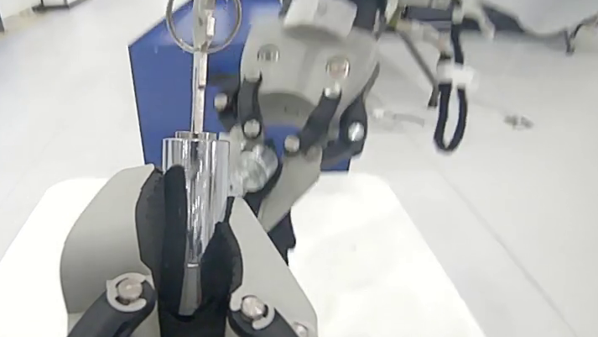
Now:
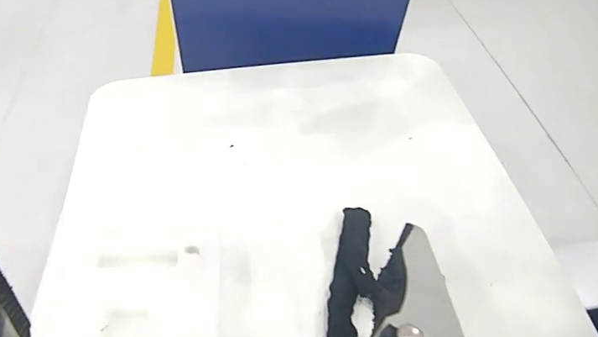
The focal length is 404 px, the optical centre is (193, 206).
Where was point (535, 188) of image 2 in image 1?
[520, 329]
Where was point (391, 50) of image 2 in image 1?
[344, 168]
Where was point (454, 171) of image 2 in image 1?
[399, 282]
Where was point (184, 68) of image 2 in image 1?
hidden
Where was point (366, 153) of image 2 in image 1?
[309, 259]
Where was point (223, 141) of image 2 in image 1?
hidden
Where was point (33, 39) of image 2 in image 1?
[35, 155]
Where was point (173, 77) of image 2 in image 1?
hidden
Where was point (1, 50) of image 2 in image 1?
[2, 161]
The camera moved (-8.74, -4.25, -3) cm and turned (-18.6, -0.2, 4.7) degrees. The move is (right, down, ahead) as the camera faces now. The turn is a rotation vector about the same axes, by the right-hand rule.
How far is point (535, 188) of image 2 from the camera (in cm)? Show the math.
Same point in image 1: (520, 329)
Lens distortion: too large to triangulate
Depth ≈ 119.3 cm
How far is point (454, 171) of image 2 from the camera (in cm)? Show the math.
Same point in image 1: (399, 282)
Lens distortion: too large to triangulate
Depth ≈ 52.3 cm
